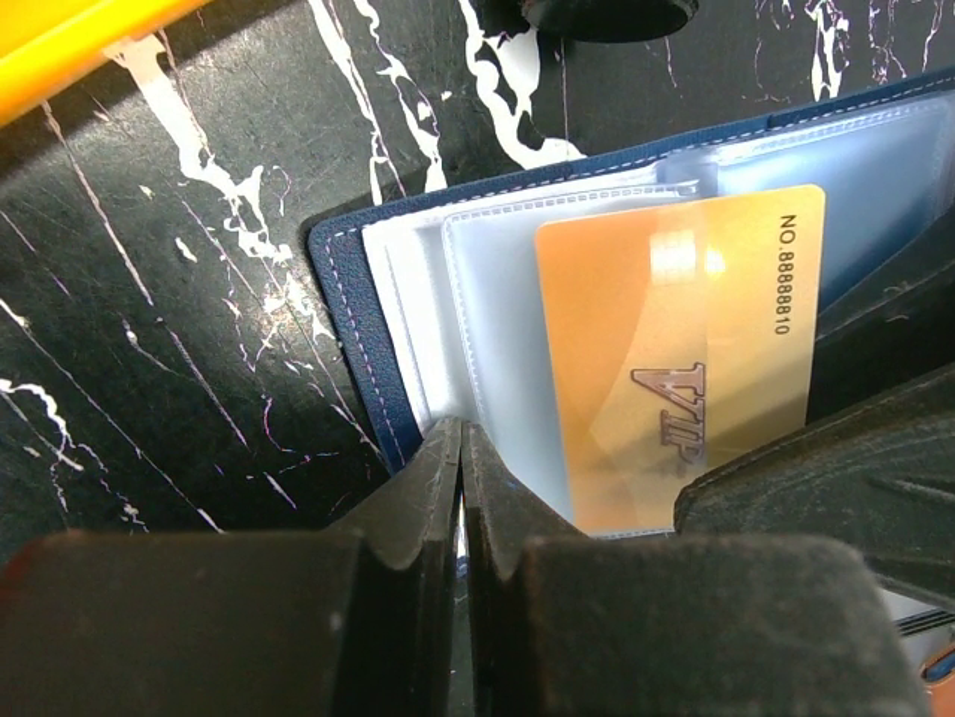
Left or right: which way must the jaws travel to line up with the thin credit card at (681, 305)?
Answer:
With the gripper as reference, the thin credit card sits to the right.
